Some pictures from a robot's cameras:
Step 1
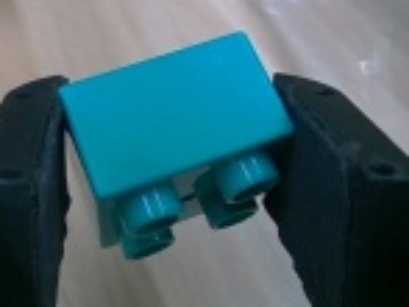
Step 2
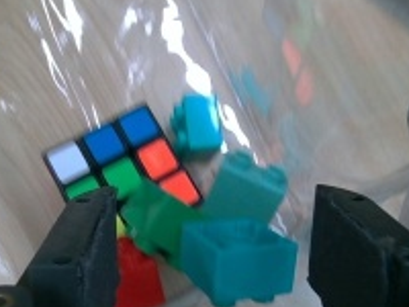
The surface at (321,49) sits 31.3 centimeters from the camera.
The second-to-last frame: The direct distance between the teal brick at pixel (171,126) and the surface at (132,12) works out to 10.7 centimeters.
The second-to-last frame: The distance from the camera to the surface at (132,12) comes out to 17.9 centimeters.
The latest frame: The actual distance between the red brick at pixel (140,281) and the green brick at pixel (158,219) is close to 2.4 centimeters.
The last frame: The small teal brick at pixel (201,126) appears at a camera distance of 24.2 centimeters.
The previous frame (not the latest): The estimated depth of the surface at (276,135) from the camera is 8.4 centimeters.
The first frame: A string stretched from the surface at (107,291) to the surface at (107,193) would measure 7.3 centimeters.
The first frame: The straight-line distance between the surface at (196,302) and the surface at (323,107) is 7.6 centimeters.
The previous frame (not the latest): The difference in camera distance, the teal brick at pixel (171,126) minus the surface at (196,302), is -6.5 centimeters.
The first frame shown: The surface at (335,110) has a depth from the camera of 8.5 centimeters.
